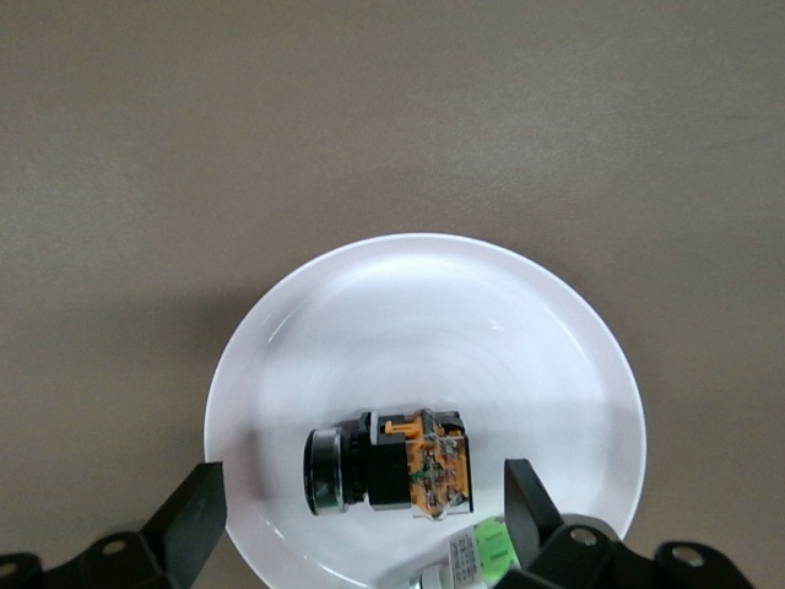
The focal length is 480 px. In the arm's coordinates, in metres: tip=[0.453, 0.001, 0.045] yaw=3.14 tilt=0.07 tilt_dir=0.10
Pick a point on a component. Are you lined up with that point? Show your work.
Component: pixel (405, 460)
Spot straight below the gripper: (372, 435)
Error right in the picture ~ 0.013 m
Error up in the picture ~ -0.008 m
Picture right, in the arm's axes = (cos(yaw), sin(yaw)) = (cos(3.14), sin(3.14)) = (-1.000, 0.002)
Picture up, in the arm's axes = (-sin(yaw), cos(yaw)) = (-0.002, -1.000)
Move = error right * picture right + error up * picture up = 0.013 * (-1.000, 0.002) + (-0.008) * (-0.002, -1.000) = (-0.013, 0.008) m
New position = tip + move = (0.453, 0.001) + (-0.013, 0.008) = (0.440, 0.009) m
Distance to move = sqrt((-0.013)**2 + 0.008**2) = 0.015 m
Lined up (within 0.02 m)? 0.015 < 0.02, so yes
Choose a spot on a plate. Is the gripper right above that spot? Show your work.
Plate: pixel (407, 322)
Spot straight below the gripper: (372, 435)
Error right in the picture ~ 0.014 m
Error up in the picture ~ 0.043 m
Picture right, in the arm's axes = (cos(yaw), sin(yaw)) = (cos(3.14), sin(3.14)) = (-1.000, 0.002)
Picture up, in the arm's axes = (-sin(yaw), cos(yaw)) = (-0.002, -1.000)
Move = error right * picture right + error up * picture up = 0.014 * (-1.000, 0.002) + 0.043 * (-0.002, -1.000) = (-0.014, -0.043) m
New position = tip + move = (0.453, 0.001) + (-0.014, -0.043) = (0.439, -0.042) m
Distance to move = sqrt((-0.014)**2 + (-0.043)**2) = 0.045 m
Lined up (within 0.02 m)? 0.045 >= 0.02, so no
